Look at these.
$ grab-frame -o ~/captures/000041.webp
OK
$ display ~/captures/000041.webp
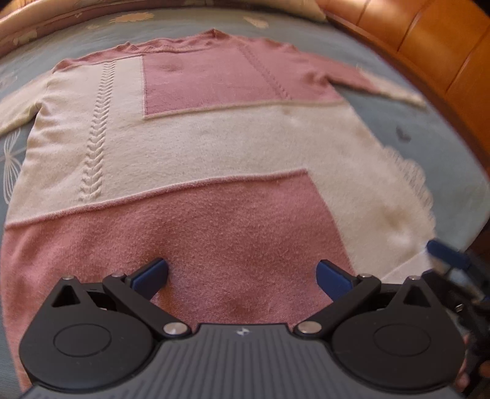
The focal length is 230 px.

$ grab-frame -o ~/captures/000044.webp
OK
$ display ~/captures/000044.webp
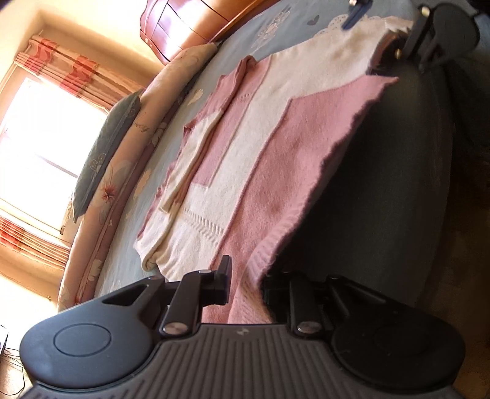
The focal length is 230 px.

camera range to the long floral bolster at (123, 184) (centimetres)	91
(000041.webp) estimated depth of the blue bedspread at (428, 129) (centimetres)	37
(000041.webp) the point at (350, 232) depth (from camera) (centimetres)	18
